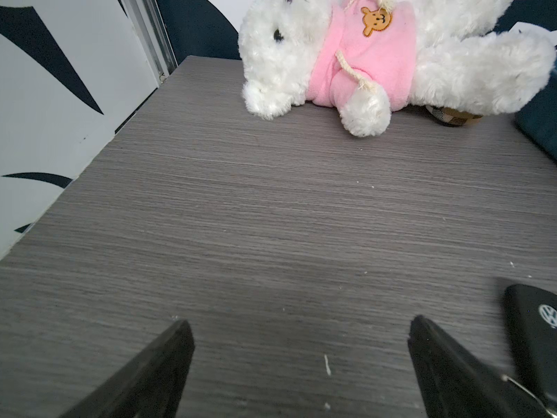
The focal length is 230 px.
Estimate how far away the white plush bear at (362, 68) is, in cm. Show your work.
True size ~ 28.9 cm
Opposite edges: (244, 68), (551, 68)
Apparent size = 551 - 244 = 307 px
Depth = focal length * true size / apparent size = 230 * 28.9 / 307 = 21.7 cm
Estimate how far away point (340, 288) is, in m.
0.167
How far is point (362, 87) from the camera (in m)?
0.226
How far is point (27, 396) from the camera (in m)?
0.127
